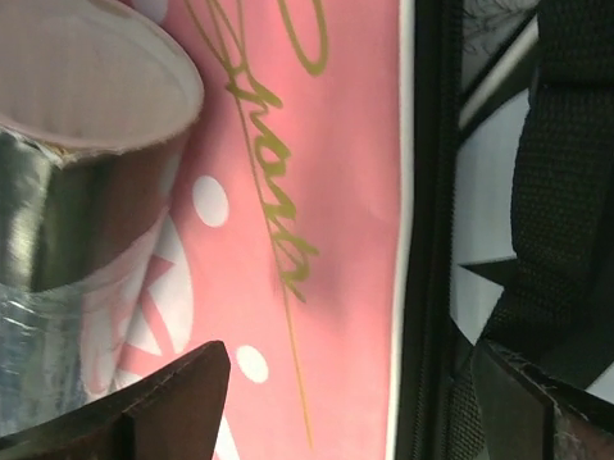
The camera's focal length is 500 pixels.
Is the gripper going to be short of the pink cover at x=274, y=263 even after moving 0.06 m in the direction it points? Write 1 for yes and 0 for no.
0
Figure out whether the pink cover lies left or right of the hand.
Left!
